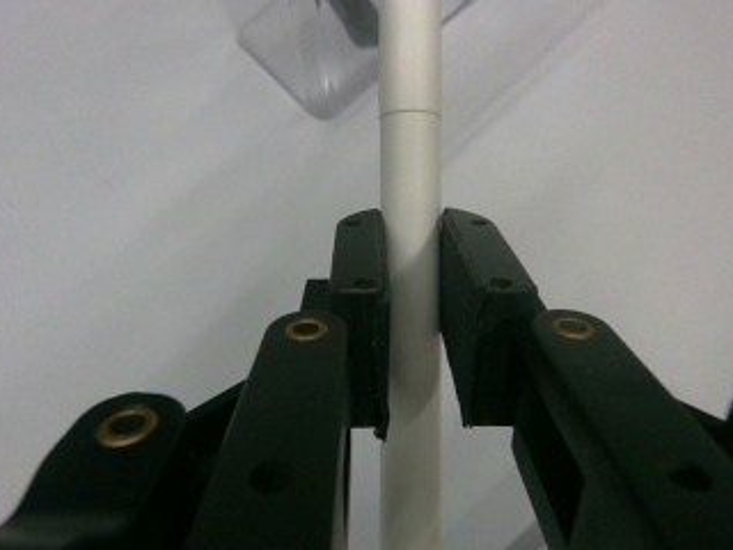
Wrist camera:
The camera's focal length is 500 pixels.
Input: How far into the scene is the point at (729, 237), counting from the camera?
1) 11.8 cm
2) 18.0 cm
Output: 2) 18.0 cm
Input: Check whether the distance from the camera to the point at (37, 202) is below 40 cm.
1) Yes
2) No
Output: 1) Yes
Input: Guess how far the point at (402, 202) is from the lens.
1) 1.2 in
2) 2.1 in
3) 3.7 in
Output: 3) 3.7 in
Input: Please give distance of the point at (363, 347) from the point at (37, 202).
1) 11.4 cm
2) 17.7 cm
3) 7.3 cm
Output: 2) 17.7 cm
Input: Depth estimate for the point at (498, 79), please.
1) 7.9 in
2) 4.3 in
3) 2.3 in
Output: 1) 7.9 in
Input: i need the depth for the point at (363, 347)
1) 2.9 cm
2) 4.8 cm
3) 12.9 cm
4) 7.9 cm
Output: 4) 7.9 cm
